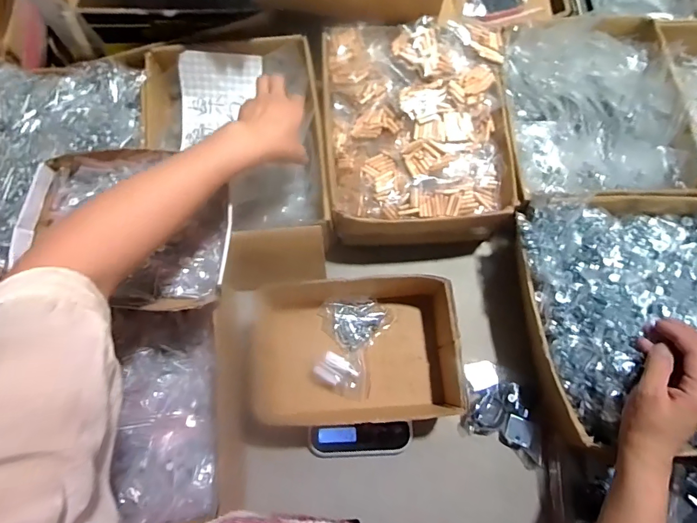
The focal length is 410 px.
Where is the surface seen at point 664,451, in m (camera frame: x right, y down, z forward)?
(0.318, 0.190, 0.416)

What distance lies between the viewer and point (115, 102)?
1.965 feet

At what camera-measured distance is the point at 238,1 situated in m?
0.66

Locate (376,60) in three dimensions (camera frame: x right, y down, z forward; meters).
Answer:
(0.043, -0.301, 0.623)

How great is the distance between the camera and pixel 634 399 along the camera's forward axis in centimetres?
43.9

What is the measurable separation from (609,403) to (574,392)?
37 millimetres

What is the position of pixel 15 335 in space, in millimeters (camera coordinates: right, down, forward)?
(-203, 45, 252)

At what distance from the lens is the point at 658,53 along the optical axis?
630mm

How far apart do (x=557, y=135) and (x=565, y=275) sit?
235 mm

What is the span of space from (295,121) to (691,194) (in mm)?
552

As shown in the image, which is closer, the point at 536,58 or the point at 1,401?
the point at 1,401

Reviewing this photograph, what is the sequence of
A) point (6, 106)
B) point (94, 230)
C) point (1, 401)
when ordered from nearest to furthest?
point (1, 401), point (94, 230), point (6, 106)

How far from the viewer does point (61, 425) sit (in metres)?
0.25

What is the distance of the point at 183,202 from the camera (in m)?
0.39

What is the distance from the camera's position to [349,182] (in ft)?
2.14

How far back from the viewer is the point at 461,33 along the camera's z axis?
605mm

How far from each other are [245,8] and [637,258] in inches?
26.82

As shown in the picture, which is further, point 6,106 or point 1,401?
point 6,106

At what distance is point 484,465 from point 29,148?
763 mm

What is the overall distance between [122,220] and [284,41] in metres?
0.45

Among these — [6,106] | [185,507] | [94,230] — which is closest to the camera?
[94,230]

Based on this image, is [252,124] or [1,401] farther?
[252,124]

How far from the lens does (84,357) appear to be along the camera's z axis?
0.905 ft
